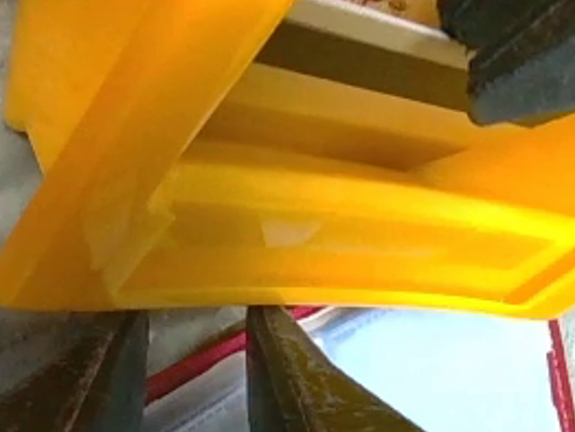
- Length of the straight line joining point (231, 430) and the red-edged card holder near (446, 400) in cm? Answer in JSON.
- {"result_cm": 5.9}
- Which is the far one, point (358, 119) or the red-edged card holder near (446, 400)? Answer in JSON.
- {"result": "red-edged card holder near (446, 400)"}
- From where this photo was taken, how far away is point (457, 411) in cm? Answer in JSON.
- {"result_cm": 19.7}
